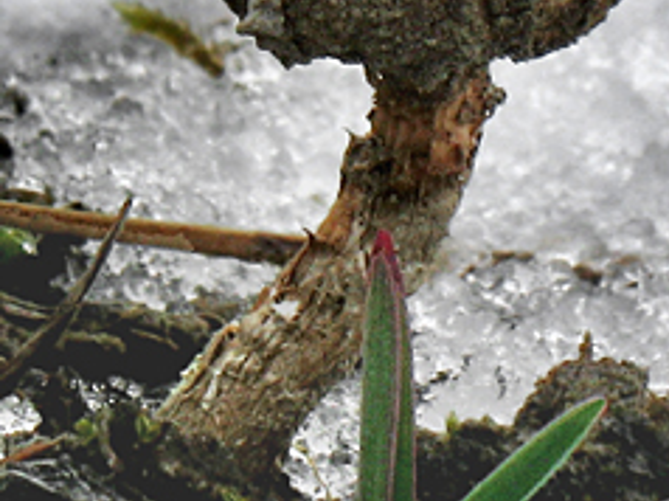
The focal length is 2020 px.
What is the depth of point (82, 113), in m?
0.077
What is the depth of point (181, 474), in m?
0.060
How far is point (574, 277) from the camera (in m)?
0.074
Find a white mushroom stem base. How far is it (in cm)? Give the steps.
Location: (333, 280)
Endpoints: (203, 460), (482, 74)
Size in the image = √((482 − 203)² + (460 − 74)²) = 476 px
True size ≈ 1.4 cm
Depth = focal length × true size / size in the image = 2020 × 1.4 / 476 = 5.9 cm
